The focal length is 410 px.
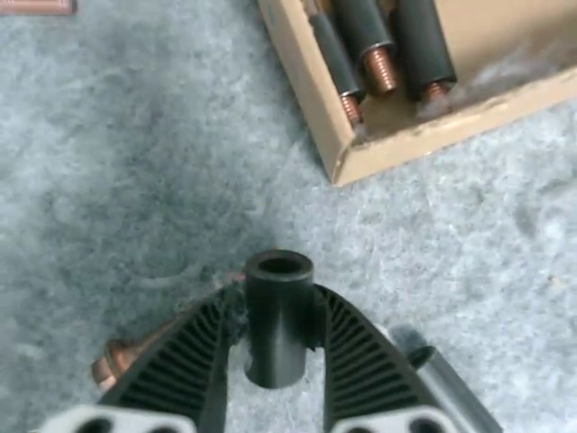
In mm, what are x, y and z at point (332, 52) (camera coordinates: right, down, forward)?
(12, -60, 149)

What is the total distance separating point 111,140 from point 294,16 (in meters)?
0.093

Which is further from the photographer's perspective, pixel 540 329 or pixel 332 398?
pixel 540 329

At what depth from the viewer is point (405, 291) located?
0.501 ft

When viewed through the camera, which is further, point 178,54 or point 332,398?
point 178,54

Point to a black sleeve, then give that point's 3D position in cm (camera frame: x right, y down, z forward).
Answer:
[279, 316], at (-0.5, 2.6, 10.8)

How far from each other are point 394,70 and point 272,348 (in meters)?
0.114

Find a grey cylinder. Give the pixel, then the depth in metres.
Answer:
[446, 391], 0.134 metres

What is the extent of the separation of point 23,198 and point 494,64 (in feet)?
0.642

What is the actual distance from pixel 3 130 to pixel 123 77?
5.4cm

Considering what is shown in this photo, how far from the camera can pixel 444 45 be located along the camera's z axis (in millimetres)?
151

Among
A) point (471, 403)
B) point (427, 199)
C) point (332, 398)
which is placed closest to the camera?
point (332, 398)

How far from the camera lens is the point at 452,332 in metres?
0.150

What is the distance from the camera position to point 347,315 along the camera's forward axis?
4.36 inches

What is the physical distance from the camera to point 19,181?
163 millimetres

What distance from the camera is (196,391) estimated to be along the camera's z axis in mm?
84

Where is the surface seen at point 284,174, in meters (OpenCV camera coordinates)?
(-0.006, -0.017, 0.161)

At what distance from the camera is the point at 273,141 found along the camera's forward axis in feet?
0.537

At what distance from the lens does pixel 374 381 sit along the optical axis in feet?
0.289
